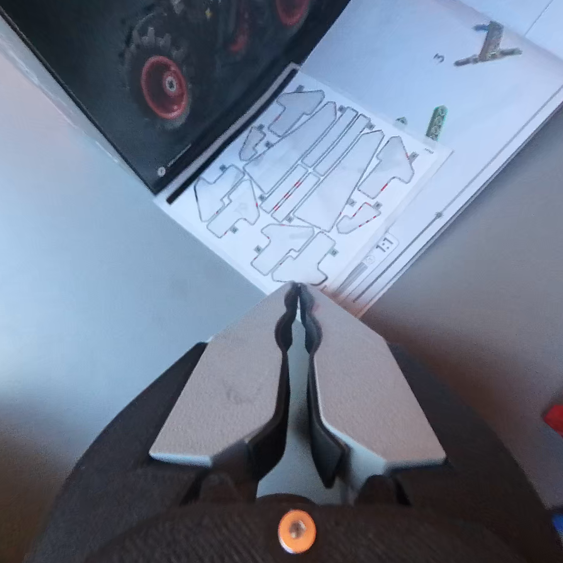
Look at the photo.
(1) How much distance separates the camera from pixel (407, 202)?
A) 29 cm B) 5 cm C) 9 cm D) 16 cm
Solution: D
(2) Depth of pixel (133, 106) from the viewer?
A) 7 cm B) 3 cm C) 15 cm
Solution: C
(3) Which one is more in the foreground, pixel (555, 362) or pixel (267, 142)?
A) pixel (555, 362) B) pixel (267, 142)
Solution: A
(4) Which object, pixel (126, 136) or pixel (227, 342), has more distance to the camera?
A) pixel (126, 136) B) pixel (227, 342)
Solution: A
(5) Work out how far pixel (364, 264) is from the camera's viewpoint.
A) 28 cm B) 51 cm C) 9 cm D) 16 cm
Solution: D
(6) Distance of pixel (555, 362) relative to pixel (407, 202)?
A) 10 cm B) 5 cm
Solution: A
